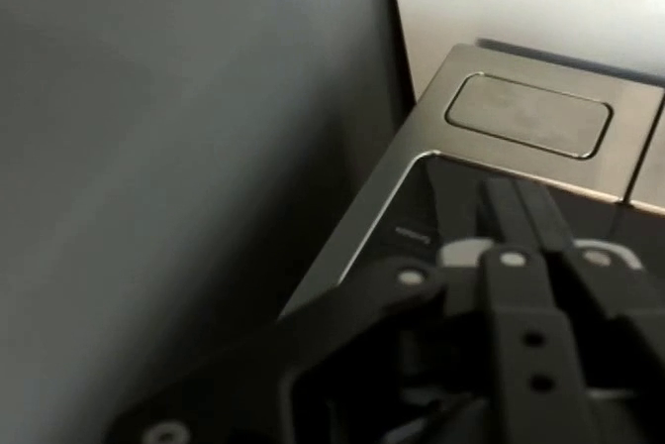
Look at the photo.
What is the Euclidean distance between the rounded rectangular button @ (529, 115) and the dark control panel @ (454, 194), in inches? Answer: 2.0 inches
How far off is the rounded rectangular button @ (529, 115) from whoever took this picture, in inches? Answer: 12.0 inches
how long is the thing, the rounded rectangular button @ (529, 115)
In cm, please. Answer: 6.4 centimetres
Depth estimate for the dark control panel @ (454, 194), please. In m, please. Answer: 0.286 metres
